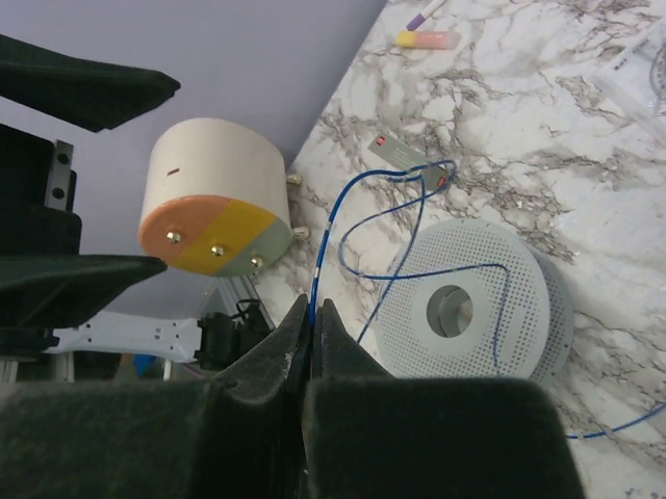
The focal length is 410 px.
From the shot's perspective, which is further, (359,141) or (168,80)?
(359,141)

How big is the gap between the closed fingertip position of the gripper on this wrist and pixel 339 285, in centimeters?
49.9

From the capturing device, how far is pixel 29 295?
171 millimetres

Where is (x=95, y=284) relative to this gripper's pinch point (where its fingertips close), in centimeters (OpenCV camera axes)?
(-9.9, -0.6, 2.6)

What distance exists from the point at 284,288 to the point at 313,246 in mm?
100

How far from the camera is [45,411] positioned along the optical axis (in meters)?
0.031

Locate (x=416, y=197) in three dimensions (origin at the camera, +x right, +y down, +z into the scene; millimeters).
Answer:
(113, -78, 575)

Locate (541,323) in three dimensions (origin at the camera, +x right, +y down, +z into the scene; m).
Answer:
(0.179, 0.062, 0.353)

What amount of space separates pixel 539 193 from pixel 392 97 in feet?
1.030

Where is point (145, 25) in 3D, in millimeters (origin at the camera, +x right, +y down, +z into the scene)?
(-301, -358, 634)

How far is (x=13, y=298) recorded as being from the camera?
171mm

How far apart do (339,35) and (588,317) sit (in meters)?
0.666

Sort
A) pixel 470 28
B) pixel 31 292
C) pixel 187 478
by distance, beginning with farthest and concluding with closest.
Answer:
pixel 470 28 → pixel 31 292 → pixel 187 478

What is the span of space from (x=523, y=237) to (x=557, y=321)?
99mm

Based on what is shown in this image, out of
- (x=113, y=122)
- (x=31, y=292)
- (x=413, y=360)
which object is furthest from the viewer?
(x=413, y=360)

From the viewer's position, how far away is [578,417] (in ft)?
1.224

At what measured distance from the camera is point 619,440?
0.347 meters

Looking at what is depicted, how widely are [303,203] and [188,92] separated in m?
0.281

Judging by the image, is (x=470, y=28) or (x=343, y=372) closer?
(x=343, y=372)

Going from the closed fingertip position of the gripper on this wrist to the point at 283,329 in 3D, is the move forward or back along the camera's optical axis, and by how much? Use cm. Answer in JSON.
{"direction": "back", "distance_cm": 4.1}

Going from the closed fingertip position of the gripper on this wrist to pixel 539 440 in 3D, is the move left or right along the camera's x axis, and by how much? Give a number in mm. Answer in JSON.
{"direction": "right", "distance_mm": 21}

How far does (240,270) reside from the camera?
753mm

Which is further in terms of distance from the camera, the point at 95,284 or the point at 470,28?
the point at 470,28

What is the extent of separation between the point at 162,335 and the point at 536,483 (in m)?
0.632

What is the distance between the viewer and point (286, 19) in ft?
2.374

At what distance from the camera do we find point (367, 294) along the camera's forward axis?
0.599 metres

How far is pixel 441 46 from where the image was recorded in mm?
606
